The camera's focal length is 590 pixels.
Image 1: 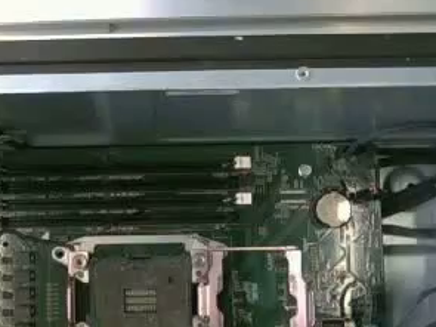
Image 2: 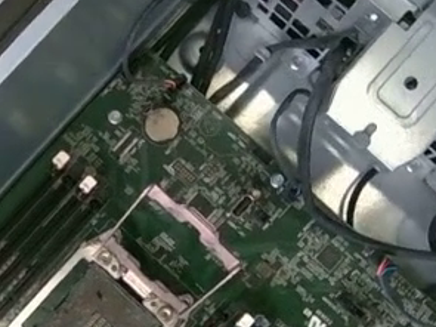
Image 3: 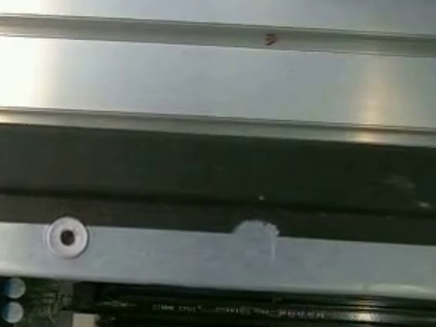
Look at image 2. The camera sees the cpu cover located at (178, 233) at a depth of 33.7cm.
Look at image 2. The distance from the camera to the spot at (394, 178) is 37.2cm.
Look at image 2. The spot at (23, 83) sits 22.7cm from the camera.
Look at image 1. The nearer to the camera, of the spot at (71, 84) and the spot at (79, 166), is the spot at (71, 84).
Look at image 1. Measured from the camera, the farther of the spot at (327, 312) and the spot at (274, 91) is the spot at (327, 312).
